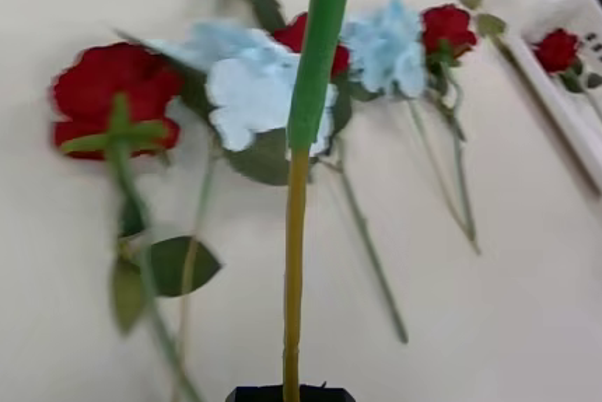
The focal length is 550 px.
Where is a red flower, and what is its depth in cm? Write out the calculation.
Pixel: (86, 95)
Edge pixels: (52, 94), (174, 95)
Size in the image = √((174 − 52)² + (95 − 94)²) = 122 px
Physical size ≈ 7.9 cm
Depth = focal length × physical size / size in the image = 550 × 7.9 / 122 = 35.6 cm
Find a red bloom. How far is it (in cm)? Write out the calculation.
Pixel: (559, 49)
Edge pixels: (541, 65), (576, 35)
Size in the image = √((576 − 541)² + (65 − 35)²) = 46 px
Physical size ≈ 7.5 cm
Depth = focal length × physical size / size in the image = 550 × 7.5 / 46 = 89.7 cm
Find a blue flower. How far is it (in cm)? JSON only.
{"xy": [388, 49], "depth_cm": 56.6}
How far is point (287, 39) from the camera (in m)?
0.488
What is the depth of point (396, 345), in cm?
48.4
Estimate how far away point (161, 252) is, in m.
0.383
